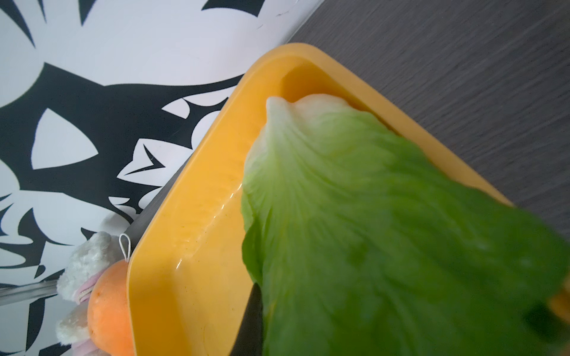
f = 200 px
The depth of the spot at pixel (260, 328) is 2.6in.
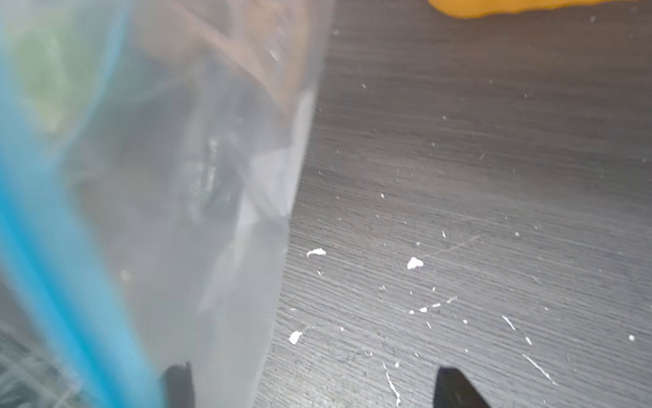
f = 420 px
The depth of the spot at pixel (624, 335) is 9.4in.
